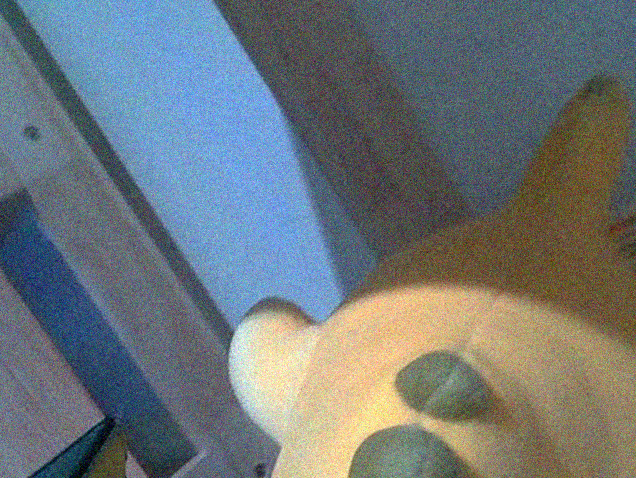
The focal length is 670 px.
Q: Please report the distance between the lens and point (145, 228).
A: Around 608 mm.
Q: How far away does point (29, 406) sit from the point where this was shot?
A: Around 226 mm.
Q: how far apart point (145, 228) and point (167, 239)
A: Around 25 mm.
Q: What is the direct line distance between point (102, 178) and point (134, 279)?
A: Around 96 mm.
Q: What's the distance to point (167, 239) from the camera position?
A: Around 600 mm.
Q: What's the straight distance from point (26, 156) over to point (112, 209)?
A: Around 81 mm.
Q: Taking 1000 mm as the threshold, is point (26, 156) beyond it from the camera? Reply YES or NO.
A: NO.
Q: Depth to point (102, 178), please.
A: Around 602 mm.
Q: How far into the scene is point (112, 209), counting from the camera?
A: Around 598 mm.
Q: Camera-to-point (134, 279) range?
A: Around 588 mm.
